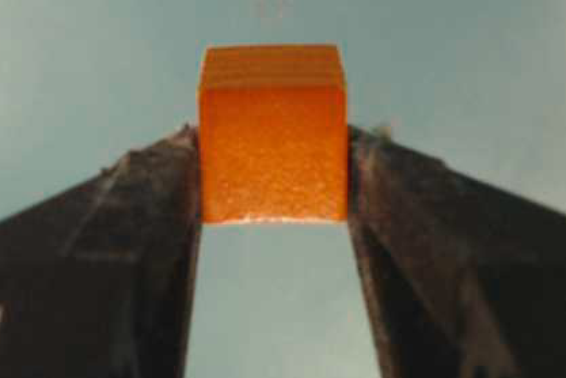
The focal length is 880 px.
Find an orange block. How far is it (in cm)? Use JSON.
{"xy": [273, 116], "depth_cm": 13.5}
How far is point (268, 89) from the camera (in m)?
0.135
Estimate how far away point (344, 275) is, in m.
0.475
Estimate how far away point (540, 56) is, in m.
0.426
